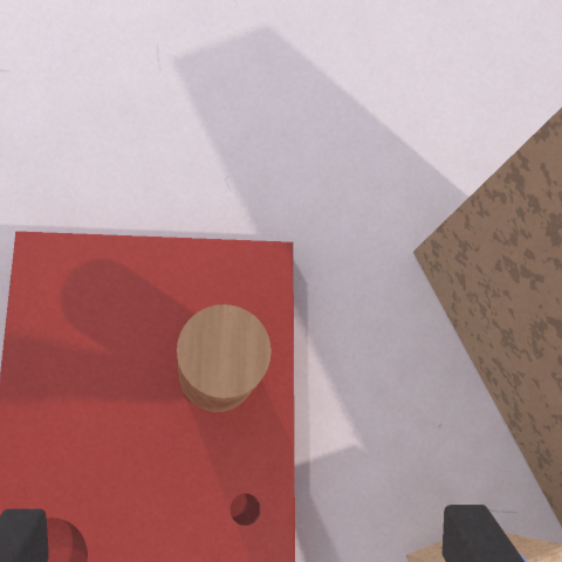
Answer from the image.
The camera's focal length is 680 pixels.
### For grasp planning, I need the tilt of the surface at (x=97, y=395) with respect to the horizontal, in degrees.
0°

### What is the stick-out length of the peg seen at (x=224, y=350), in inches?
1.6 inches

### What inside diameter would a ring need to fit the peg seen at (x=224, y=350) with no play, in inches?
0.9 inches

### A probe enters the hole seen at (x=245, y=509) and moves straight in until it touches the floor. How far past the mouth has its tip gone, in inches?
0.2 inches

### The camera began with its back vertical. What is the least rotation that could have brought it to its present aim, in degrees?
73°

